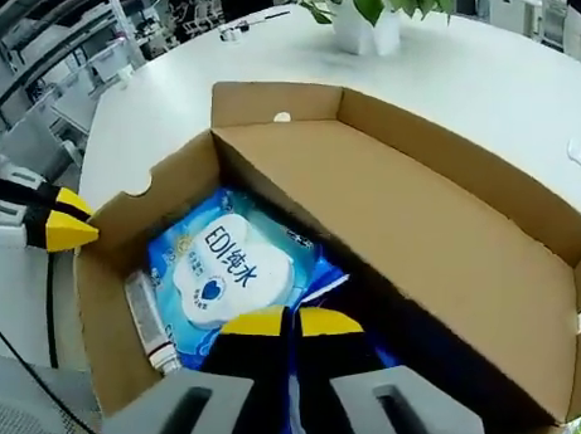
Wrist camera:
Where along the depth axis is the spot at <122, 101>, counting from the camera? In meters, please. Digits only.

0.722

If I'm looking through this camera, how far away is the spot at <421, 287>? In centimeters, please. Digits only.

9.4

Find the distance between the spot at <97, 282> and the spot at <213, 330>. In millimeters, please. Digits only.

110

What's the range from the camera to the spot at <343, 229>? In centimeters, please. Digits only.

11.9

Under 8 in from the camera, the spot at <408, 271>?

Yes

